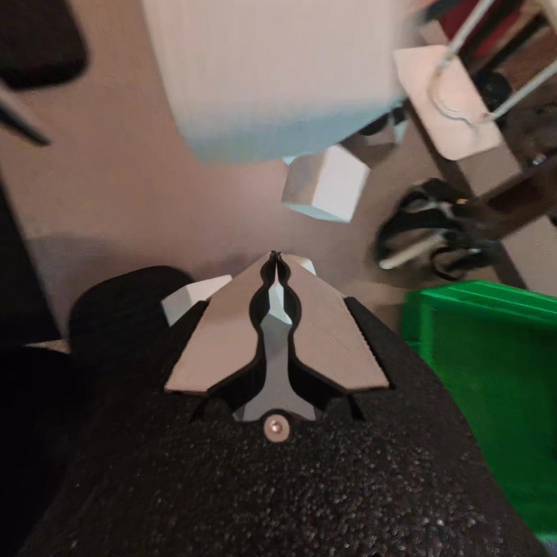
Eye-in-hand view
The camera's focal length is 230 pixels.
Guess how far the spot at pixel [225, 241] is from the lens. roughly 29 centimeters
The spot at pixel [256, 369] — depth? roughly 7 centimeters
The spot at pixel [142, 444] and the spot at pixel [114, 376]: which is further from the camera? the spot at pixel [114, 376]
